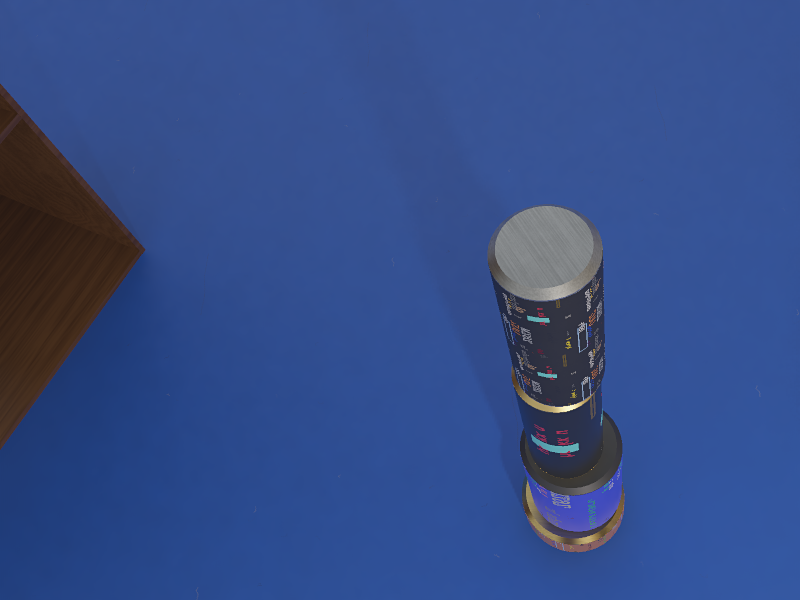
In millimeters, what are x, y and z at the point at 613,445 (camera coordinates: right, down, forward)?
(154, 105, 608)

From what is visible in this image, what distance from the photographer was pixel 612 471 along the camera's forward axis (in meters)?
0.601

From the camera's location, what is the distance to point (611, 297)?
0.827 m

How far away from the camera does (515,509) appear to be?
74.6 cm

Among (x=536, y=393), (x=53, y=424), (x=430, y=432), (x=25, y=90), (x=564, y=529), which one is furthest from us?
(x=25, y=90)

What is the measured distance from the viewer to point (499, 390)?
805 millimetres

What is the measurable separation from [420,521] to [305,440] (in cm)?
14.2

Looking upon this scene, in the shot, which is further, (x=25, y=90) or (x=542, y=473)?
(x=25, y=90)

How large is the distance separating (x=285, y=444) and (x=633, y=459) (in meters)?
0.329

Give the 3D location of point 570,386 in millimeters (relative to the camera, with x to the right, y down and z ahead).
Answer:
(93, 47, 461)

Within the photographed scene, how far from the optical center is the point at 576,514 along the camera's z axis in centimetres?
64.2

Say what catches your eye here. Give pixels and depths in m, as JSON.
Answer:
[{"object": "can", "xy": [551, 301], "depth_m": 0.379}]

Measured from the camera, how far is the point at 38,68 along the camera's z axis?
1.199 meters

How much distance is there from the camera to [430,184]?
0.944 m

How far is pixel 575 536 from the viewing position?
0.689 metres

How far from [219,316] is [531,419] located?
488mm

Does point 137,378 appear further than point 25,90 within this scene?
No

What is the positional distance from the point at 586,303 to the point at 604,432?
0.816 feet
